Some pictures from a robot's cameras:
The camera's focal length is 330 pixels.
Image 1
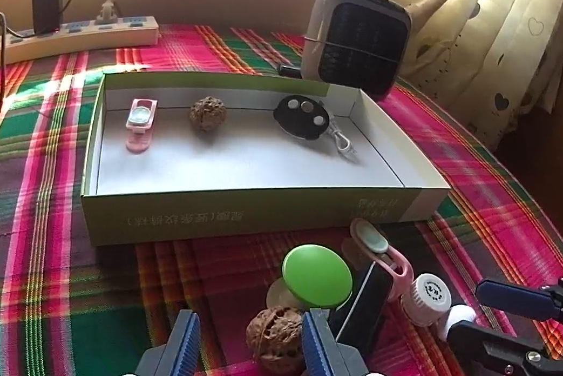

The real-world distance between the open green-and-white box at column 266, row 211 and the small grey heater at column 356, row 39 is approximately 26 cm.
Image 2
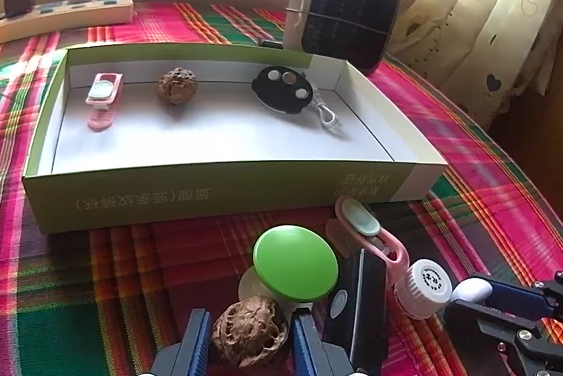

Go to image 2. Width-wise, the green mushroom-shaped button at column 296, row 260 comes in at 3 cm.
